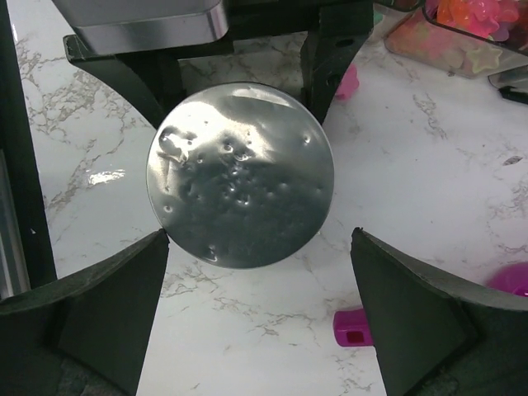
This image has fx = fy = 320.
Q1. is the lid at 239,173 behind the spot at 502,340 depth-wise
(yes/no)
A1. Yes.

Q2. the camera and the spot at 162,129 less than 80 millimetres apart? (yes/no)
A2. No.

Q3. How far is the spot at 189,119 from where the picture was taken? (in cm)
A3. Maybe 14 centimetres.

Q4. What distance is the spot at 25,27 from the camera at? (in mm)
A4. It's about 227 millimetres away.

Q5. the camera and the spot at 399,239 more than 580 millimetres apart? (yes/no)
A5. No.

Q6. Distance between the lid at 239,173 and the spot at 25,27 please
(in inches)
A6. They're about 8 inches apart.

